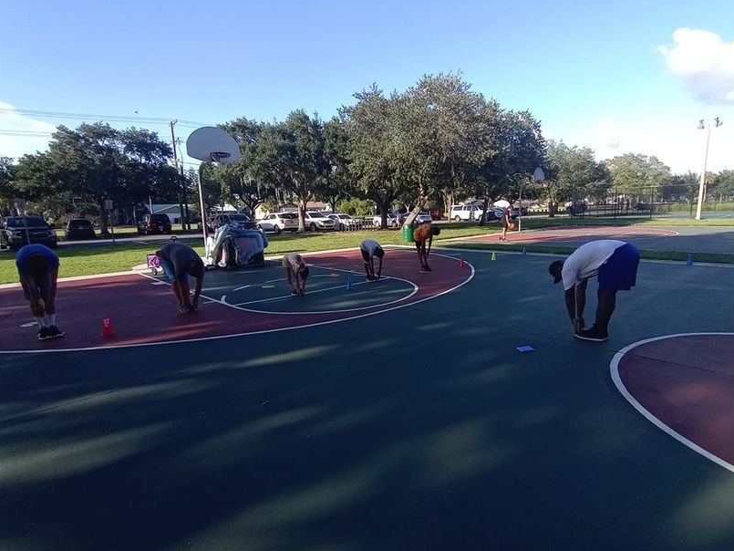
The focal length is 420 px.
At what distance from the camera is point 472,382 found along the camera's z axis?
4.95 meters

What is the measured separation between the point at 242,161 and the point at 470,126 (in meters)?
18.2

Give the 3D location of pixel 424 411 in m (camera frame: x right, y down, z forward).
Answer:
(0.59, 1.38, 4.26)

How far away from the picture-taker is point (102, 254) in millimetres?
20669

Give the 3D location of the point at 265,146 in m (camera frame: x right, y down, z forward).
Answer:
(-7.75, -9.92, 33.02)

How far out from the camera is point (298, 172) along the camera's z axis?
34.7 meters

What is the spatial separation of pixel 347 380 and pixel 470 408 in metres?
1.53

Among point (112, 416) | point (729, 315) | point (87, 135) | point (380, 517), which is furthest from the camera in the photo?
point (87, 135)

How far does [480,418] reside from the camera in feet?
13.4

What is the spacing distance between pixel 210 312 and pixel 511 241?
17528 millimetres

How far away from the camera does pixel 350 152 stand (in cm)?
3127

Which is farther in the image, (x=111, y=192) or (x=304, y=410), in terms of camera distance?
(x=111, y=192)

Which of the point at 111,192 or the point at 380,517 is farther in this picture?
the point at 111,192

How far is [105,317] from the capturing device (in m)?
8.81

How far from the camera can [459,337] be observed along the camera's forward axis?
6.65 metres

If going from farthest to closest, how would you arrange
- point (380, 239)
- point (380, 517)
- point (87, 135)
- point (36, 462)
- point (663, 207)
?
point (663, 207)
point (87, 135)
point (380, 239)
point (36, 462)
point (380, 517)

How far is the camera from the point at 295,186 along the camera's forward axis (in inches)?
1419

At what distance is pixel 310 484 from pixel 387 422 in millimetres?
1098

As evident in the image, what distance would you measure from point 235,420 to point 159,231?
124ft

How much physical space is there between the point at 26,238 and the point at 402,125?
72.5 ft

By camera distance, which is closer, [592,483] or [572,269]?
[592,483]

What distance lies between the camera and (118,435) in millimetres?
4035

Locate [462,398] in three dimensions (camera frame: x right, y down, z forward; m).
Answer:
(1.05, 1.33, 4.55)
